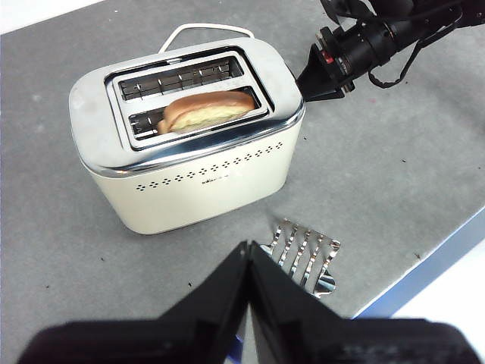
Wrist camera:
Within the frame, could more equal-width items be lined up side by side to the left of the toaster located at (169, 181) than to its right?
no
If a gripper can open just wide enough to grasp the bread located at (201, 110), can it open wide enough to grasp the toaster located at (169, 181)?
no
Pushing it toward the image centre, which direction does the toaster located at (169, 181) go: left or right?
right
